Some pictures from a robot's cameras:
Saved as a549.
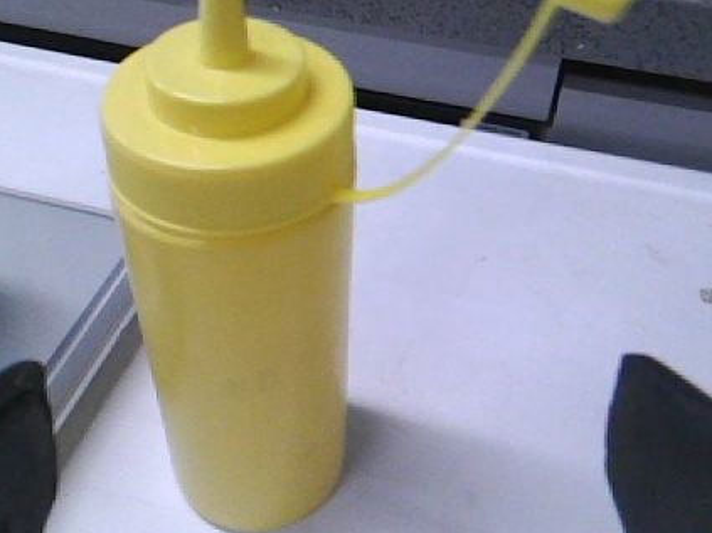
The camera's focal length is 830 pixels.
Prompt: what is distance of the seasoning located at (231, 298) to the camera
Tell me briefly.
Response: That's 196 mm.

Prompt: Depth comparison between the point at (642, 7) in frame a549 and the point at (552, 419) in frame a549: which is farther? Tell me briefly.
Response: The point at (642, 7) in frame a549 is further.

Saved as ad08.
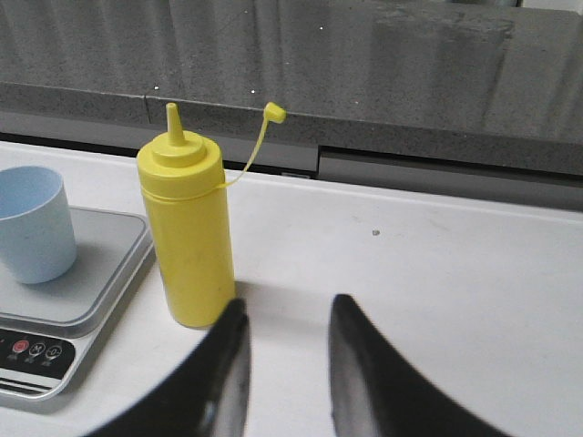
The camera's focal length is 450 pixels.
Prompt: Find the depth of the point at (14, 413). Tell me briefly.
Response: It's 337 mm away.

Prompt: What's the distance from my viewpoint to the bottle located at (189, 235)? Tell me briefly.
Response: It's roughly 323 mm from the lens.

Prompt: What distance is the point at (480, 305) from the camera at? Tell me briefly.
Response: Estimated at 431 mm.

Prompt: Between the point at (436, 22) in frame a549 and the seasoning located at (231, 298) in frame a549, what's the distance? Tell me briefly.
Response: ~268 mm

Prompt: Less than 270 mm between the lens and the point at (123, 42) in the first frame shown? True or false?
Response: False.

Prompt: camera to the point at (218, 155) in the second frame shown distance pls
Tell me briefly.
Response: It's roughly 315 mm from the lens.

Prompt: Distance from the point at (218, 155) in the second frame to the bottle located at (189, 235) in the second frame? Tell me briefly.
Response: The distance is about 61 mm.

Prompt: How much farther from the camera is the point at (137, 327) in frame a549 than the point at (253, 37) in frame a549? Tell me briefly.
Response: 163 mm more distance.

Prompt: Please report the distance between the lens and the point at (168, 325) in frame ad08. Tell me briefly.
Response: It's 404 mm away.

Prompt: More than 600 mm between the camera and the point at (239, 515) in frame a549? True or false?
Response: False.

